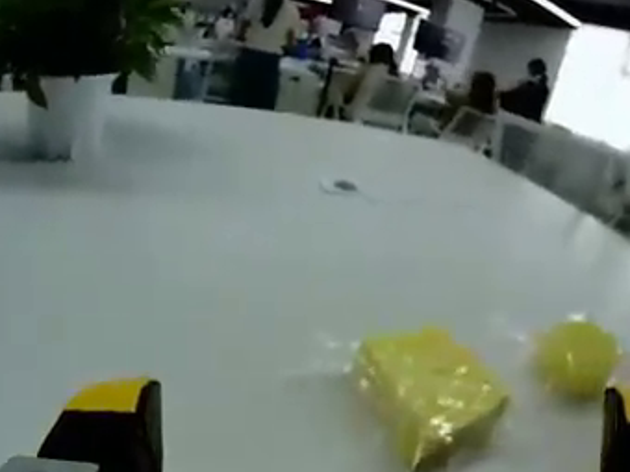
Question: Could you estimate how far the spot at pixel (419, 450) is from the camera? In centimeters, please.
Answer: 18.4

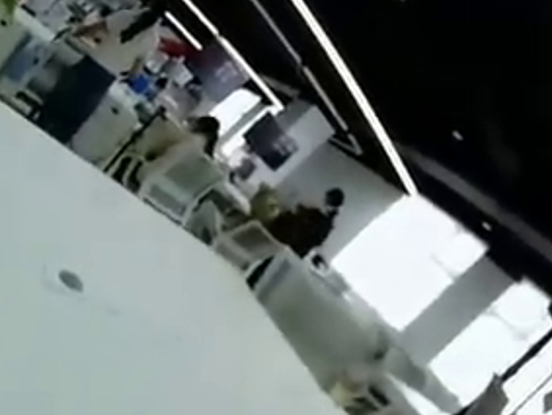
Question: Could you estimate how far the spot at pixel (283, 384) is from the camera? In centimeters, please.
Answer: 77.4

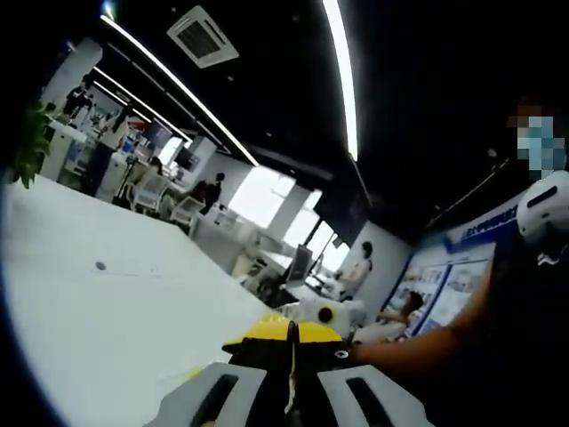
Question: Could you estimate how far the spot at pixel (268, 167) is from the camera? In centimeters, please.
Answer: 549.4

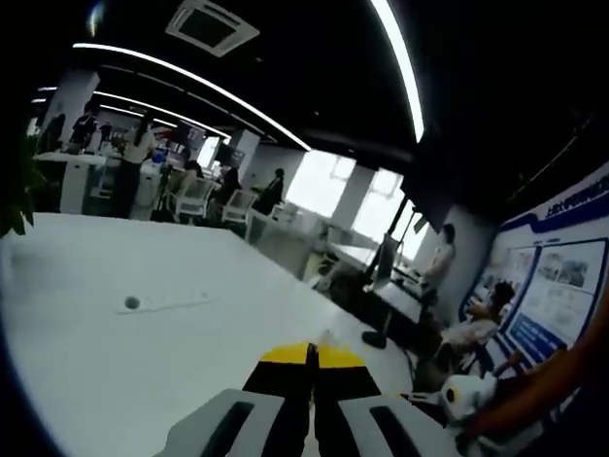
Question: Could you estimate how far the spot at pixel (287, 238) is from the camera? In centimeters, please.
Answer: 109.0

